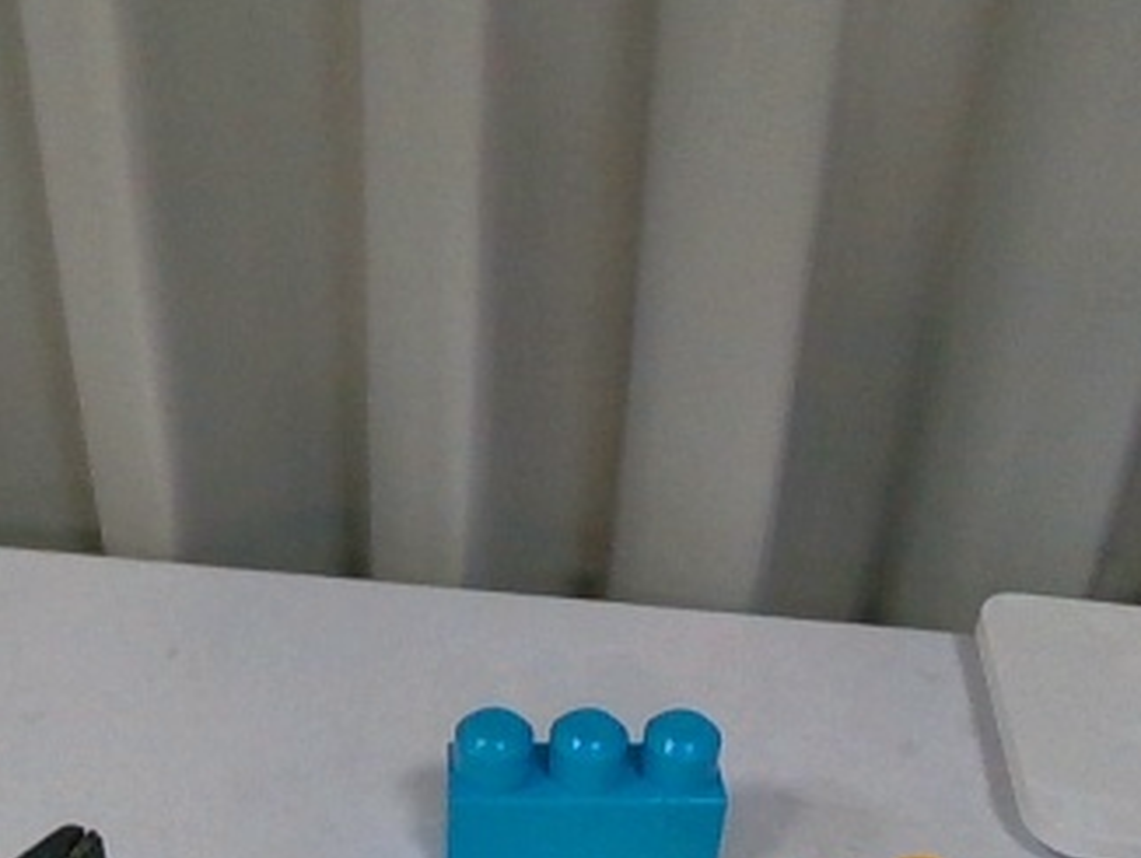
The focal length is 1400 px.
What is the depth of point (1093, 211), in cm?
59.7
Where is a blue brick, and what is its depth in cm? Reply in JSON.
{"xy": [586, 807], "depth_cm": 48.0}
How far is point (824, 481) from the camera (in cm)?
70.4
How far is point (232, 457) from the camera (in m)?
0.70
